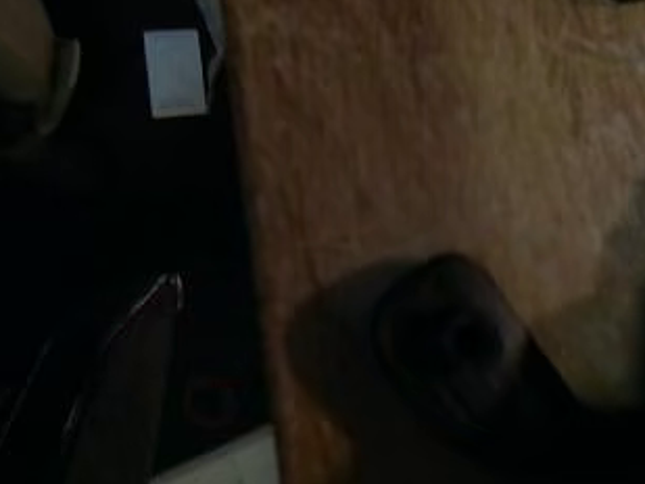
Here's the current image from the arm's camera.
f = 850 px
Query: Nearer to camera: the point at 529,63, or the point at 134,455?
Result: That would be the point at 134,455.
Query: what's the real distance the point at 533,253 to the point at 289,7
Result: Around 4.9 cm, point to point.
Query: Tell me how far into the scene the point at 589,49 sits, measured from the camera.
Result: The camera is 12.4 cm from the point at 589,49.
Query: Tell me how far into the scene the point at 291,107 sits, measured from the camera.
Result: The camera is 11.6 cm from the point at 291,107.
Query: The point at 289,7 is less than 20 cm from camera, true?
Result: Yes
Query: camera to the point at 512,5 distance pls
Result: About 12.3 cm from the camera.
Query: I need the actual distance from the point at 512,5 to the point at 134,455, not the on-screen one.
Result: The distance is about 8.1 cm.
Query: Give the 3D distance separating the point at 529,63 and the point at 589,49.
Result: That's roughly 1.0 cm.
